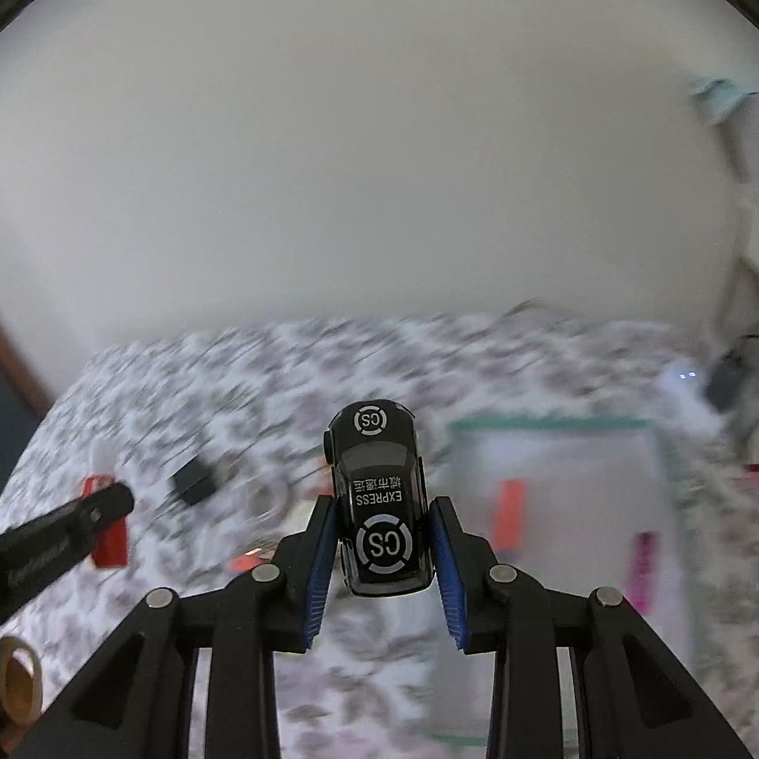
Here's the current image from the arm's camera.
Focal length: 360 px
Input: Please work out how wide the black toy car is. Give it in inches. Round it. Spell it out.
Output: one inch
Input: Would you say the white tray or the black toy car is farther from the camera?
Output: the white tray
Input: How far is it from the black toy car seen at (377, 495) over to the white tray seen at (548, 425)? Give it in inches. Round it. Spell it out.
Output: twelve inches
